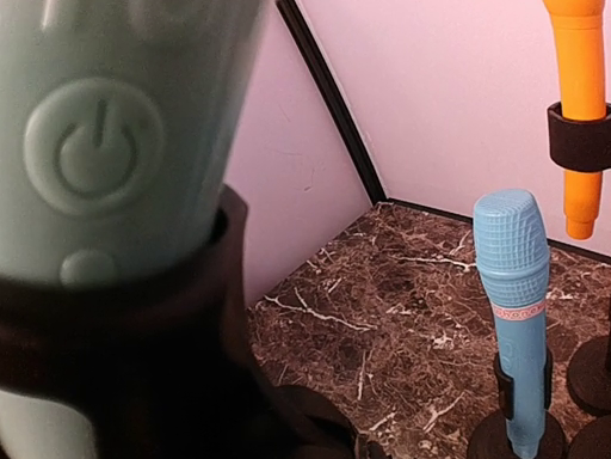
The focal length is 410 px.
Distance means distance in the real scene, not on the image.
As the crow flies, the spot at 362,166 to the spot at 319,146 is 12.2 centimeters.
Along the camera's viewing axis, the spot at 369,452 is 7.9 centimeters out.
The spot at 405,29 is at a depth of 60.3 centimeters.
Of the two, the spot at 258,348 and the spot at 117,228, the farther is the spot at 258,348.
